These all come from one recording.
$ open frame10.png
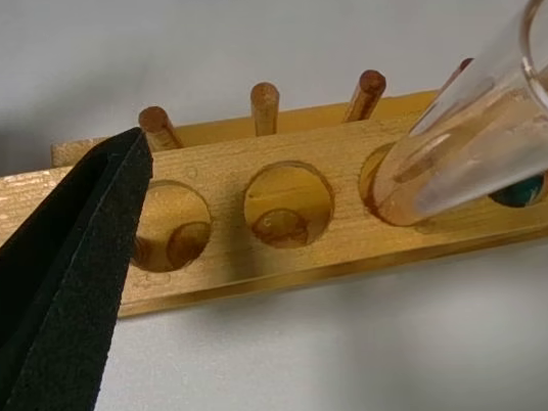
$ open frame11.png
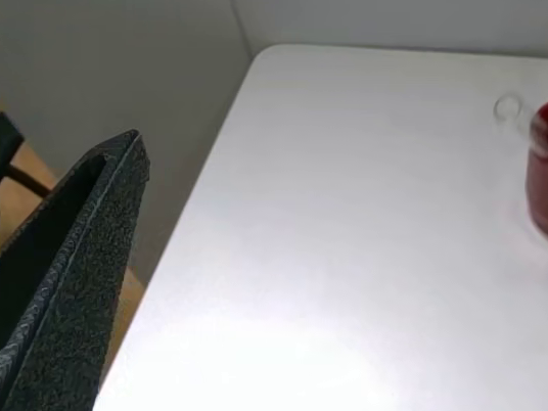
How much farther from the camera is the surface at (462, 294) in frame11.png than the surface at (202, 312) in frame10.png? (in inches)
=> 9.6
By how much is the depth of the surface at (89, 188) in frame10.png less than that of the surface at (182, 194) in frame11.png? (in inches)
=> 37.2
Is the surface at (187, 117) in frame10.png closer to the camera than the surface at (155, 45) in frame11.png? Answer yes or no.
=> Yes.
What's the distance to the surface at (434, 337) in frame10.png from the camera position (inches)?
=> 9.6
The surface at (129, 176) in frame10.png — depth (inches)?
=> 4.5
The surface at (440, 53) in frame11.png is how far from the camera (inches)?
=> 25.5
